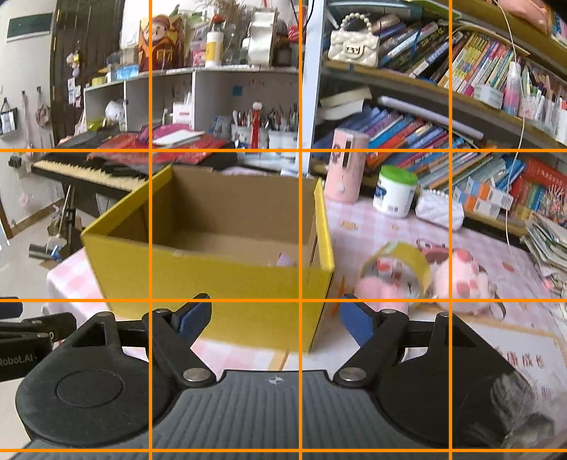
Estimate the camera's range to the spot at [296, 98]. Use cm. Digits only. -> 85.6
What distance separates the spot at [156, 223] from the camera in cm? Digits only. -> 35.9
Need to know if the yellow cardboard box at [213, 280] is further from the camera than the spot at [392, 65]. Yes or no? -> no
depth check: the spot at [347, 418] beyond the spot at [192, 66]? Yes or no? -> no
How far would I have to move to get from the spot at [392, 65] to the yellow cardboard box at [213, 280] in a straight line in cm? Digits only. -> 65.4
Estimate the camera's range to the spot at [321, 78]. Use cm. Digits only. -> 61.7
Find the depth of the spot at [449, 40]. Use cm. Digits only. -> 41.7
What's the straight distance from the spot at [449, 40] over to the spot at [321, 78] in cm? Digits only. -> 37.9
